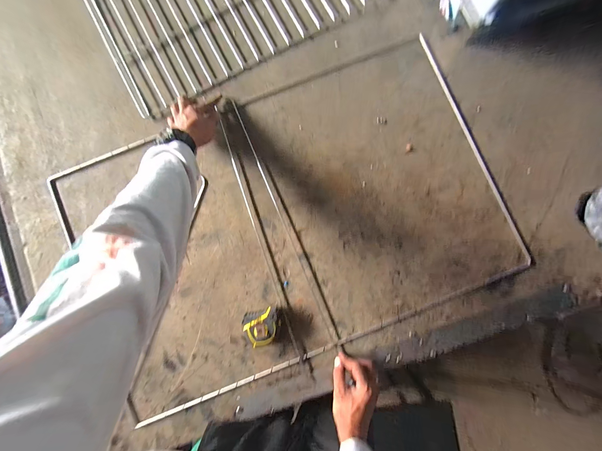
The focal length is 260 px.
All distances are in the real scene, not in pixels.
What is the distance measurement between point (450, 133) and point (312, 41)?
371mm

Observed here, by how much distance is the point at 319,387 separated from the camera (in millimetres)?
511

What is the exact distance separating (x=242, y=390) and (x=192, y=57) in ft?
2.41

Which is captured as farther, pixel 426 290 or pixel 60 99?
pixel 60 99

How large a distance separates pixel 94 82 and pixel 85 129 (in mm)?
111

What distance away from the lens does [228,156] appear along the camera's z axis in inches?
21.88

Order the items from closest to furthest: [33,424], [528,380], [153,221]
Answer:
[33,424] < [153,221] < [528,380]

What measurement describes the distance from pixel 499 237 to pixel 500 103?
0.30 metres

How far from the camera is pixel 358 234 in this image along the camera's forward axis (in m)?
0.54

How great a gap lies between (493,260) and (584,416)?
4.910 feet

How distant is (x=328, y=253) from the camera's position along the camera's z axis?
0.54 meters

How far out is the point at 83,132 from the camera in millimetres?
571

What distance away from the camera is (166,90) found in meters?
0.58

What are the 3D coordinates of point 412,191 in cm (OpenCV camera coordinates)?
(24.0, -7.3, 54.9)

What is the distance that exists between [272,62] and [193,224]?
406 millimetres

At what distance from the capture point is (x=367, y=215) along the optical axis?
1.777ft

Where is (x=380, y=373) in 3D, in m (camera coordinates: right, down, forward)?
(0.346, 0.646, 1.113)

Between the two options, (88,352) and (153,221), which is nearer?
(88,352)

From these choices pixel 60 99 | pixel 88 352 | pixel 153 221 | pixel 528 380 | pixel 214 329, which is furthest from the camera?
pixel 528 380

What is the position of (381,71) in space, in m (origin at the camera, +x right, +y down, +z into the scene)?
(0.178, -0.342, 0.565)

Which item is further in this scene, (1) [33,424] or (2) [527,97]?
(2) [527,97]

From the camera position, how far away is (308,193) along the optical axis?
21.70 inches

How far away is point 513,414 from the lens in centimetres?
125.5
